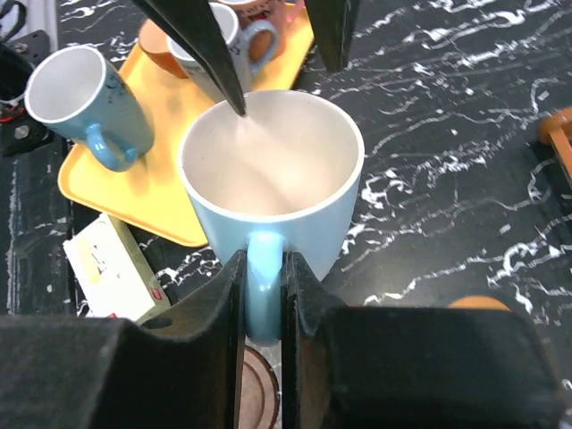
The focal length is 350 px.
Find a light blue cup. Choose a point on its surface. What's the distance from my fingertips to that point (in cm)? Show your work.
Where the fingertips would meet: at (267, 257), depth ≈ 14.9 cm
Light blue cup: at (271, 176), depth ≈ 20.1 cm
Forward = object depth − fingertip depth = 20.1 − 14.9 = 5.2 cm
Right of the fingertips ≈ -0.1 cm
Down from the fingertips ≈ -4.0 cm
Total distance = √(forward² + right² + down²) = √(5.2² + (-0.1)² + (-4.0)²) = 6.6 cm
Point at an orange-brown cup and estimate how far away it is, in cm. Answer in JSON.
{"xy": [152, 36], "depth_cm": 38.1}
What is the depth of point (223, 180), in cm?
18.5
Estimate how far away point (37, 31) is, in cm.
50.7
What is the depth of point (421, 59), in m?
0.369
